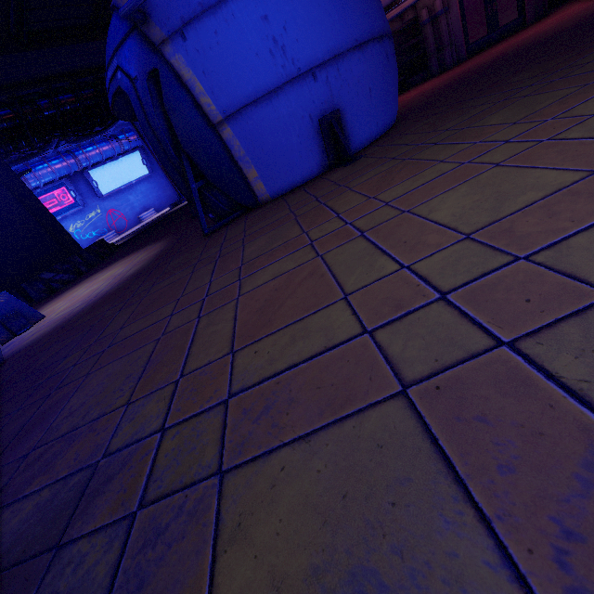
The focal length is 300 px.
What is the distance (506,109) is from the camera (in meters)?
3.98

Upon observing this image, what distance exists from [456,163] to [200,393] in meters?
3.31

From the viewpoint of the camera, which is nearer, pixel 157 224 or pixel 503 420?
pixel 503 420

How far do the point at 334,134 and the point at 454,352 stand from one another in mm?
5784

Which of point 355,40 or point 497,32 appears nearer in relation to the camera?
point 355,40

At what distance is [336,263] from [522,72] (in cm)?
611

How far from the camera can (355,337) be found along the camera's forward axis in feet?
5.39

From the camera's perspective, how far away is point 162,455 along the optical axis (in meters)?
1.58

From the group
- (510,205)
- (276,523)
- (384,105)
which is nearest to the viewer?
(276,523)

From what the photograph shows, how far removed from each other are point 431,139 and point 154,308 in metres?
4.68

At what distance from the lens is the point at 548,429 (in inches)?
35.7

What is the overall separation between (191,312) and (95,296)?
5.16 m

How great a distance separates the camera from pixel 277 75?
525 cm

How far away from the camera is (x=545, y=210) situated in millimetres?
1798

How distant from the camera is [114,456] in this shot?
176 centimetres

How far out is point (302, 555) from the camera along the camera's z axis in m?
0.93

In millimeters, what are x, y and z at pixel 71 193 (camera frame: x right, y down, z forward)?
(-23954, -11014, 31609)

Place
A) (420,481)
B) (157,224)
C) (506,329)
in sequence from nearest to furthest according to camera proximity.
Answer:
(420,481) → (506,329) → (157,224)

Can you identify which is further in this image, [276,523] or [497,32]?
[497,32]

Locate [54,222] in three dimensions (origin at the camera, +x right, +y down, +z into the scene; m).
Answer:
(-12.49, -3.84, 15.28)

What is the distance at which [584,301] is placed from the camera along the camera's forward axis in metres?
1.20

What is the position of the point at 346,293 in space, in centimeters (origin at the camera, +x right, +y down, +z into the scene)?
(34, -2, 205)

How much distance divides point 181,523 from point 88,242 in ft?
132
